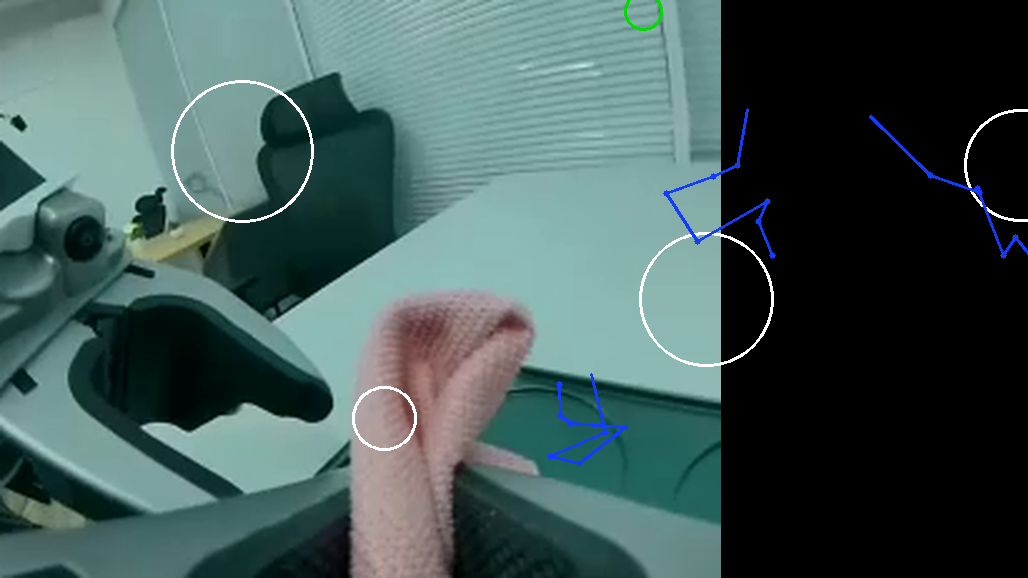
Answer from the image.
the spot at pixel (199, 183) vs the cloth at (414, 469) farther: The spot at pixel (199, 183).
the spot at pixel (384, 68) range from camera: 1.0 meters.
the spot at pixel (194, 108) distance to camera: 1.9 meters.
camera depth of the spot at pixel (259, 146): 1.6 meters.
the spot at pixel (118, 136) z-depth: 2.5 meters.
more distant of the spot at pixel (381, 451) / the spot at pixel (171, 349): The spot at pixel (171, 349).
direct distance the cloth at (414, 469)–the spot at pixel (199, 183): 2.5 meters.
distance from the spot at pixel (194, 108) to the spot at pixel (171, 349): 2.1 meters.
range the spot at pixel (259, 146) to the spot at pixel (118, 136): 1.6 meters.
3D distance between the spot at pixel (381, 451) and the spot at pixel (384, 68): 1.1 meters.
